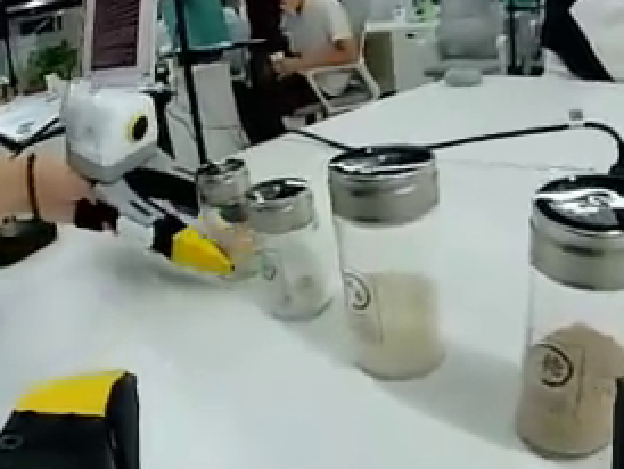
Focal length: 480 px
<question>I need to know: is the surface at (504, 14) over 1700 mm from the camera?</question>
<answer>Yes.</answer>
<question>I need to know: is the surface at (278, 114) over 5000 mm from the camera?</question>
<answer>No.</answer>
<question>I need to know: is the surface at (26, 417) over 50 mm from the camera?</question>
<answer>Yes.</answer>
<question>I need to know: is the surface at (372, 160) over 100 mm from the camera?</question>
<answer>Yes.</answer>
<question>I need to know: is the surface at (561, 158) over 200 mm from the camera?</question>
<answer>Yes.</answer>
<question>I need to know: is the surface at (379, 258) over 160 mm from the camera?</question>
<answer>Yes.</answer>
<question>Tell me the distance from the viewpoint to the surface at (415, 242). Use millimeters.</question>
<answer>222</answer>
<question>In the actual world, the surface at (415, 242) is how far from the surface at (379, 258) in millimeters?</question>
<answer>19</answer>
